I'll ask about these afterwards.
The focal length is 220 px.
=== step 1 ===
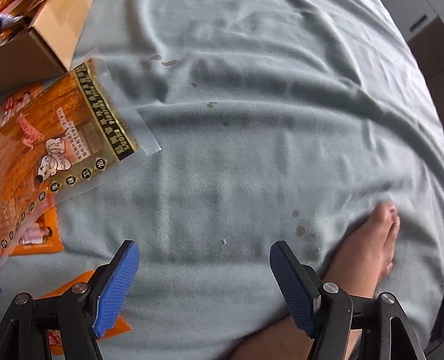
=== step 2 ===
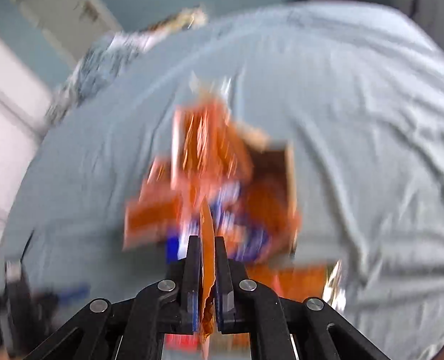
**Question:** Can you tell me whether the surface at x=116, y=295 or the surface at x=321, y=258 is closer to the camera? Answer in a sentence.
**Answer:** Pretty sure it's the surface at x=321, y=258.

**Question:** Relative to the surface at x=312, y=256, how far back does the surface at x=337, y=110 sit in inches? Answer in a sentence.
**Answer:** It's 4.3 in farther away.

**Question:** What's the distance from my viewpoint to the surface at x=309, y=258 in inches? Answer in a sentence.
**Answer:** I'd say 12.4 in.

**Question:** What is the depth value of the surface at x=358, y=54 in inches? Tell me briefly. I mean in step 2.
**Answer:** Around 19.3 in.

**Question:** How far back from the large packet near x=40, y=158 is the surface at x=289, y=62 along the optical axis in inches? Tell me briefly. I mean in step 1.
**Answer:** 2.2 in more distance.

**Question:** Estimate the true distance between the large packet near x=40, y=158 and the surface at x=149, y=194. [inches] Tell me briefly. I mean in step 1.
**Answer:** roughly 4.3 in

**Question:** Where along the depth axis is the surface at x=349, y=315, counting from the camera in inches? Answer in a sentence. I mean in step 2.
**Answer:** I'd say 9.9 in.

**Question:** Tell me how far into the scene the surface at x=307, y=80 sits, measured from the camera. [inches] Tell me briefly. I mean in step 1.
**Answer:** 8.0 in or so.

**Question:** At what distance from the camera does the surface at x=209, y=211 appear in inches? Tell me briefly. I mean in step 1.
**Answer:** 7.0 in.

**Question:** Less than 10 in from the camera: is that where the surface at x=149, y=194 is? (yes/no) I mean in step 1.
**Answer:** yes

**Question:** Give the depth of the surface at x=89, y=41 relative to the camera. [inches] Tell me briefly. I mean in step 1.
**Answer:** Close to 7.3 in.

